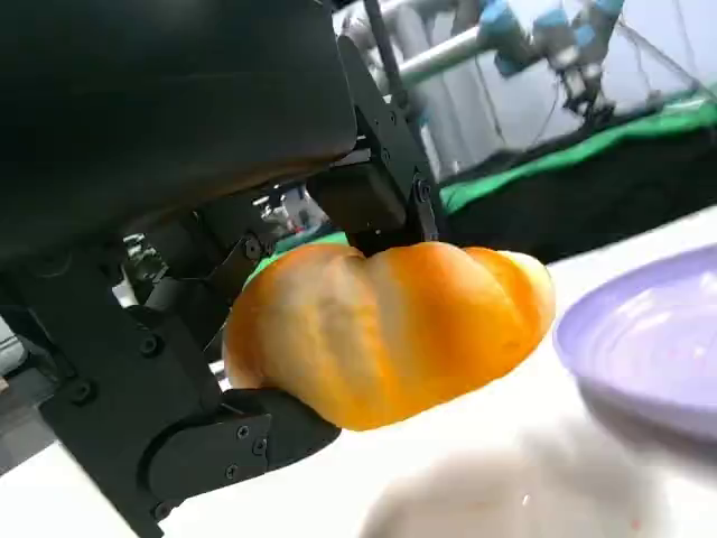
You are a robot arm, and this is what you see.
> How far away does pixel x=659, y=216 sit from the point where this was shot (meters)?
0.703 meters
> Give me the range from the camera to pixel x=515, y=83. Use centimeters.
122.6 centimeters
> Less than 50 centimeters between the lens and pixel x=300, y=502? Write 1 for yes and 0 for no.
1
